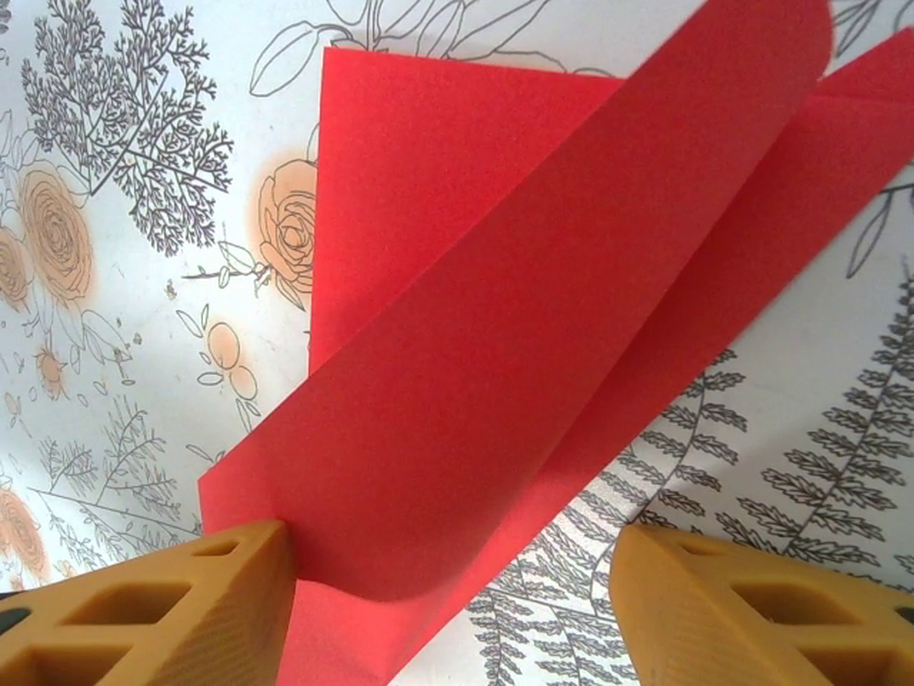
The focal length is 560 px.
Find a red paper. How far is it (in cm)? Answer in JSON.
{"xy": [597, 225], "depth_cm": 6.6}
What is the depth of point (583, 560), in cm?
9.6
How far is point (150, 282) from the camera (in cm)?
14.5
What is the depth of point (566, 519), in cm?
9.6
